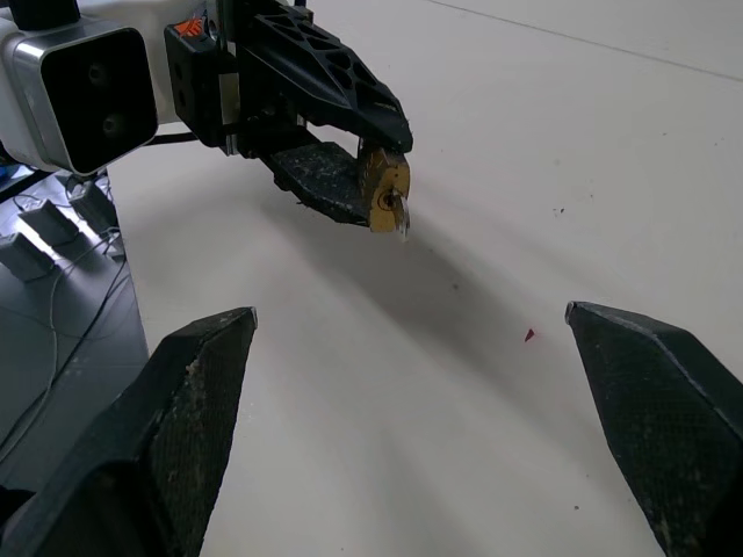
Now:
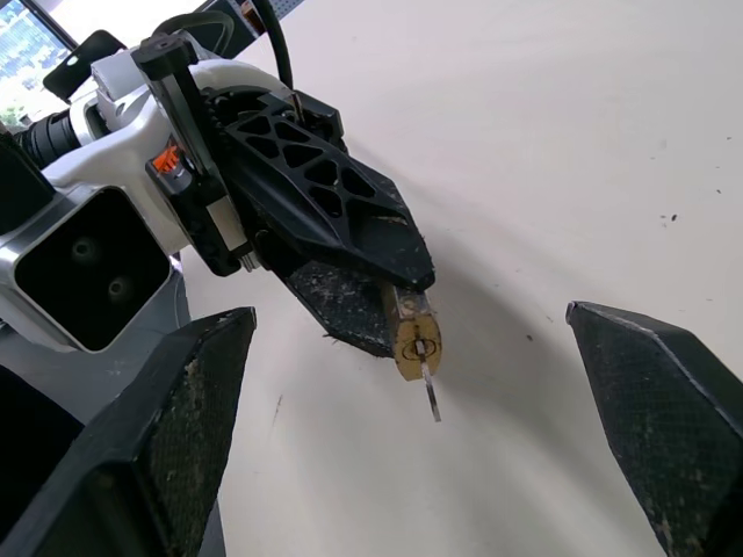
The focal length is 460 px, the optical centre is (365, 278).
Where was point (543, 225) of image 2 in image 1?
[467, 200]
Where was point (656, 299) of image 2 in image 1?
[550, 255]
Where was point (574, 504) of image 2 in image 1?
[482, 394]
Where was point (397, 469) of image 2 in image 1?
[328, 379]
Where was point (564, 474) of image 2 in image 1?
[475, 374]
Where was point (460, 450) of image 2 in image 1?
[387, 361]
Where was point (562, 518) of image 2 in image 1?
[472, 405]
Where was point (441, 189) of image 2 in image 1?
hidden
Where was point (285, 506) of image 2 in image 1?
hidden
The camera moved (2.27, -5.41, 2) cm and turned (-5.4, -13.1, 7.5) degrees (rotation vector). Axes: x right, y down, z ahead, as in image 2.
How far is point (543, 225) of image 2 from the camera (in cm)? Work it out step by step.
Match in image 1: (467, 200)
Lens distortion: small
Corrected for the turn = (467, 200) rotated by (5.4, 13.1, -7.5) degrees = (573, 125)
Disparity in y = 125 − 225 = -100 px
Pixels from centre = 125 − 278 = -153 px
Depth = (focal length × move down − pixels from centre × move ahead) ÷ disparity = (460 × (-5.41) − (-153) × 2) ÷ (-100) = (-2488.6 − (-306)) ÷ (-100) = -2182.6 ÷ (-100) = 21.8 cm
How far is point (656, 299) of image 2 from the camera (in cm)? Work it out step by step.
Match in image 1: (550, 255)
Lens distortion: small
Corrected for the turn = (550, 255) rotated by (5.4, 13.1, -7.5) degrees = (682, 170)
Disparity in y = 170 − 299 = -129 px
Pixels from centre = 170 − 278 = -108 px
Depth = (focal length × move down − pixels from centre × move ahead) ÷ disparity = (460 × (-5.41) − (-108) × 2) ÷ (-129) = (-2488.6 − (-216)) ÷ (-129) = -2272.6 ÷ (-129) = 17.6 cm
